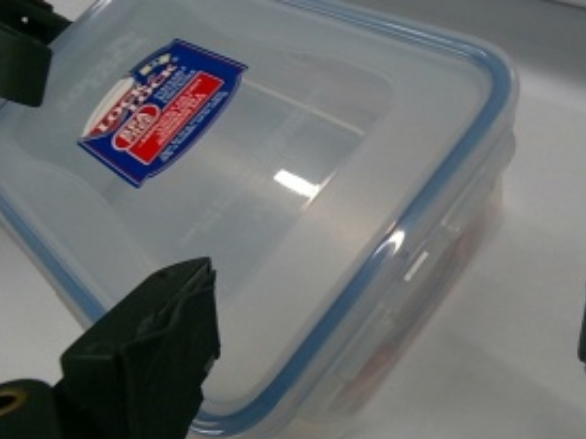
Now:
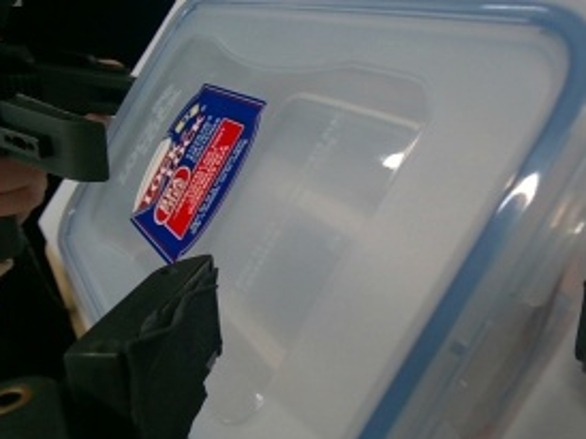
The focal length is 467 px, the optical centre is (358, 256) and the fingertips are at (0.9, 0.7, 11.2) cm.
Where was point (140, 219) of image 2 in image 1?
[92, 144]
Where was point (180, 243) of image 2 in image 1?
[147, 167]
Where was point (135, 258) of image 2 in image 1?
[84, 178]
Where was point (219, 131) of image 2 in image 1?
[194, 81]
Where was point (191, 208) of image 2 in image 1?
[161, 140]
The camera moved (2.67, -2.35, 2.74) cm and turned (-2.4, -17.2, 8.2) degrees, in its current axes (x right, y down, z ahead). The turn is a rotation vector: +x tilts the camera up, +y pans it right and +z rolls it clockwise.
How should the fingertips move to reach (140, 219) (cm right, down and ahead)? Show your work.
Same point in image 1: (92, 144)
Lens distortion: small
With the camera's turn undone = (92, 144) rotated by (2.4, 17.2, -8.2) degrees = (240, 163)
Shift in x = 240 − 140 = 100 px
Pixels from centre = 240 − 358 = -118 px
Depth = (focal length × move right − pixels from centre × move ahead) / shift = (467 × 2.67 − (-118) × 2.74) / 100 = (1246.89 − (-323.32)) / 100 = 1570.21 / 100 = 15.7 cm
Right of the camera = (x − centre x) × depth / focal length = (140 − 358) × 15.7 / 467 = -7.3 cm
Down from the camera = (y − centre y) × depth / focal length = (219 − 256) × 15.7 / 467 = -1.2 cm
Offset = (right, down, depth) − fingertips = (-7.3, -1.2, 15.7) − (0.9, 0.7, 11.2) = (-8.2, -1.9, 4.5) cm
Is that point where the fingertips would close? no
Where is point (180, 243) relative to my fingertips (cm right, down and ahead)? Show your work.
Same point in image 1: (147, 167)
Lens distortion: small
With the camera's turn undone = (147, 167) rotated by (2.4, 17.2, -8.2) degrees = (288, 174)
Shift in x = 288 − 180 = 108 px
Pixels from centre = 288 − 358 = -70 px
Depth = (focal length × move right − pixels from centre × move ahead) / shift = (467 × 2.67 − (-70) × 2.74) / 108 = (1246.89 − (-191.8)) / 108 = 1438.69 / 108 = 13.3 cm
Right of the camera = (x − centre x) × depth / focal length = (180 − 358) × 13.3 / 467 = -5.1 cm
Down from the camera = (y − centre y) × depth / focal length = (243 − 256) × 13.3 / 467 = -0.4 cm
Offset = (right, down, depth) − fingertips = (-5.1, -0.4, 13.3) − (0.9, 0.7, 11.2) = (-6.0, -1.1, 2.1) cm
Is that point where the fingertips would close? no
